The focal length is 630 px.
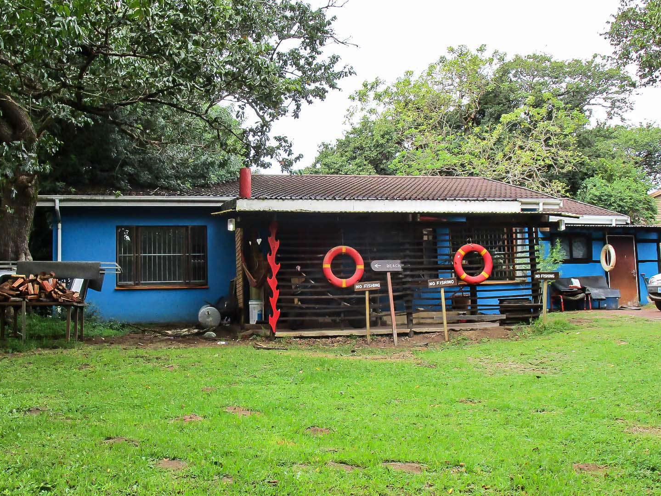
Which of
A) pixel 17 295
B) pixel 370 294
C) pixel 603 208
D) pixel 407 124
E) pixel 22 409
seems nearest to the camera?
pixel 22 409

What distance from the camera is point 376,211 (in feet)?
36.0

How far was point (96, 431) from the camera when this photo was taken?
4.60m

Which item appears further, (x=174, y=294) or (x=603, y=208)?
(x=603, y=208)

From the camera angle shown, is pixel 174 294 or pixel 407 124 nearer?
pixel 174 294

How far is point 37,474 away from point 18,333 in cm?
728

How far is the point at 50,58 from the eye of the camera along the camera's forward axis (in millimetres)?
7406

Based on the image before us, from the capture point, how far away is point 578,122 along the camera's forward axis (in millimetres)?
25583

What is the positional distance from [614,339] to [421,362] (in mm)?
3454

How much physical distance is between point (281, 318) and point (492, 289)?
188 inches

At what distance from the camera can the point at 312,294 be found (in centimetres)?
1180

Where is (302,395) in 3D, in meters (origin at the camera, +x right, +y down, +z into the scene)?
(-0.27, 1.43, 6.10)

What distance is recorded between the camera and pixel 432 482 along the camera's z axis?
372cm

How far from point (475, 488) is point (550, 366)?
464cm

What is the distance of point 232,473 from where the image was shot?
3764mm

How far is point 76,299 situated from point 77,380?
129 inches

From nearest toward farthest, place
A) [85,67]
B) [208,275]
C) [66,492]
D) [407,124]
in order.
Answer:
[66,492] → [85,67] → [208,275] → [407,124]

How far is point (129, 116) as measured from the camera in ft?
48.8

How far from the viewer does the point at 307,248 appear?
1120 cm

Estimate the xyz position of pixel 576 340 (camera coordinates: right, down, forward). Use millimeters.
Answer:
(3802, 1438, 9834)

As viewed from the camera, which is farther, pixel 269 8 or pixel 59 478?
pixel 269 8

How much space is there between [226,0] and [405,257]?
539 cm

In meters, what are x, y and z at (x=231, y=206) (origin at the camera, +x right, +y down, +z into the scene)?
(-1.71, -0.72, 10.74)
